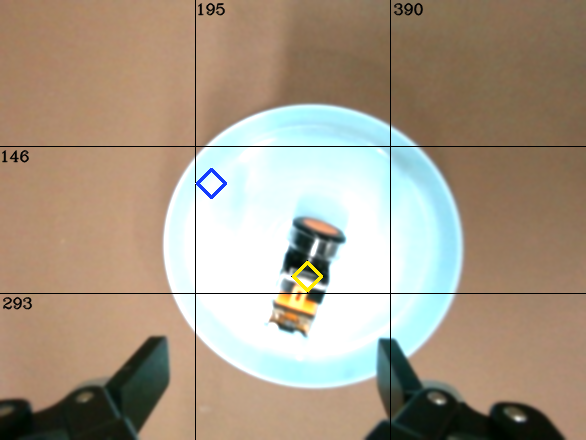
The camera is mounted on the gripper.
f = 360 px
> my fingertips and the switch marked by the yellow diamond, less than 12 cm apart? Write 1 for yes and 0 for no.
1
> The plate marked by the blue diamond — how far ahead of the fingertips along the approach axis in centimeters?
6.8 cm in the pointing direction.
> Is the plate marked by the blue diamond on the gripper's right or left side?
Easy: left.
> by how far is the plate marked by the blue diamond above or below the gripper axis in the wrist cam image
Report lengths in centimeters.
Just 8.2 cm up.
